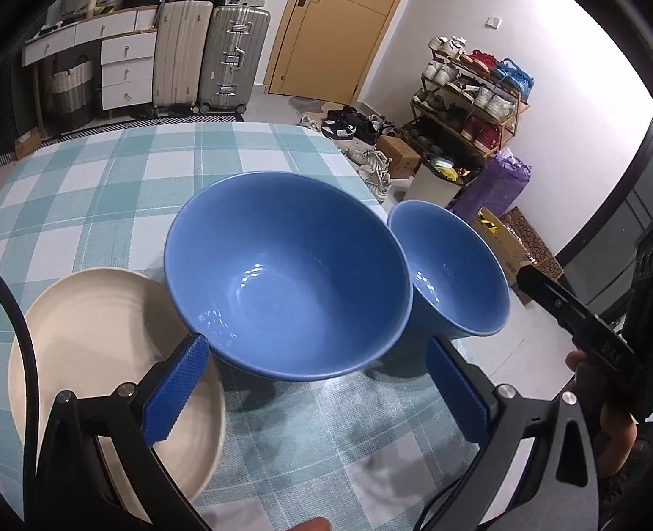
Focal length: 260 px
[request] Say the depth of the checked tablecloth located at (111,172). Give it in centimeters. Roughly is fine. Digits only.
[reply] 32
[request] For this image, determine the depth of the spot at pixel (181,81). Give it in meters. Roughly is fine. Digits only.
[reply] 1.30
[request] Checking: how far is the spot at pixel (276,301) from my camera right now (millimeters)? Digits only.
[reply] 258
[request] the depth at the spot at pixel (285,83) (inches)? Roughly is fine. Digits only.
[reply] 88
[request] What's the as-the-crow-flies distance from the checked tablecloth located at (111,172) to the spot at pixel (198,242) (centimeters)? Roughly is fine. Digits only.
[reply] 32
